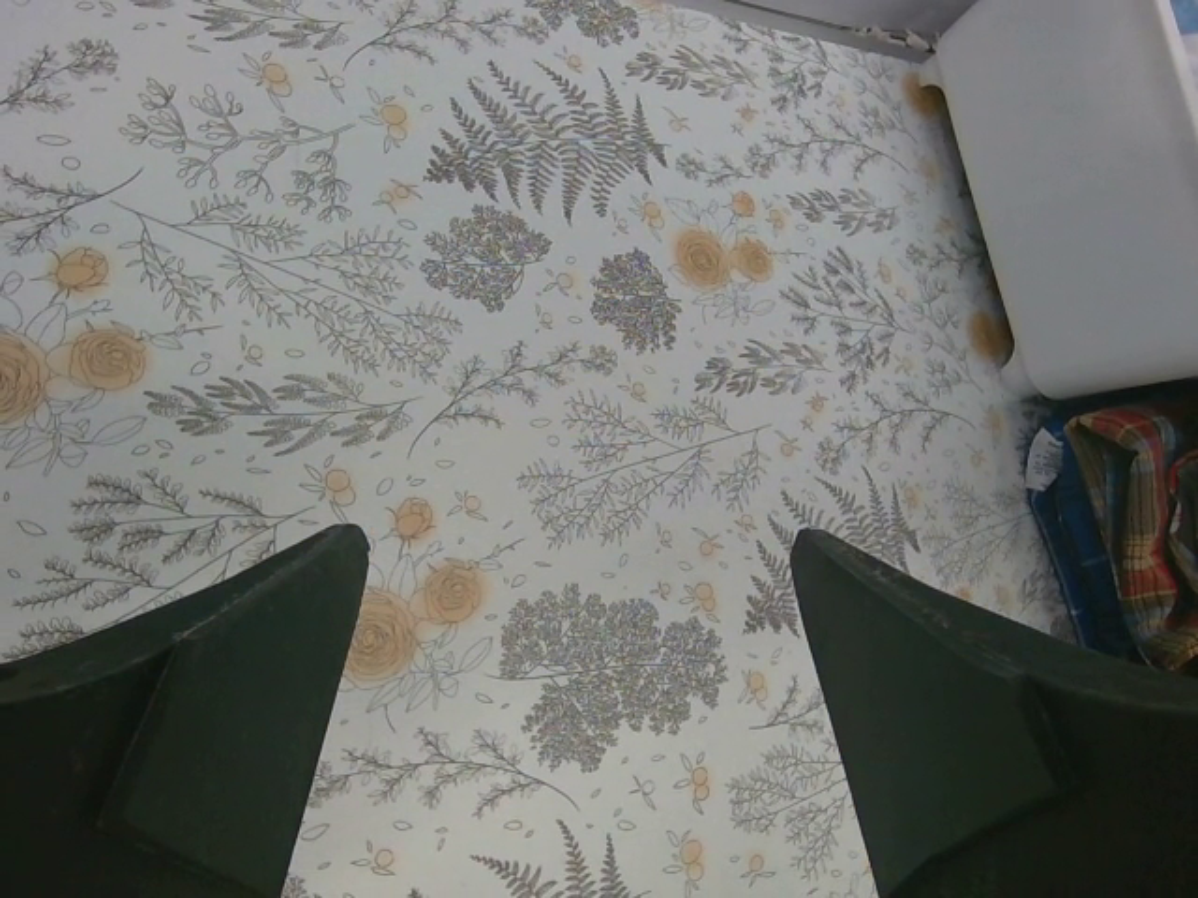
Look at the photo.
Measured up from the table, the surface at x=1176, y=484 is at three inches.
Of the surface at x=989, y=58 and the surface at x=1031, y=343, the surface at x=1031, y=343 is lower.
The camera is thirteen inches above the table.
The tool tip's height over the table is eight inches.
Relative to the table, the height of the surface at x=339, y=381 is zero inches.
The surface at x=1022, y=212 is two inches above the table.
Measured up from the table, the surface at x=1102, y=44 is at five inches.
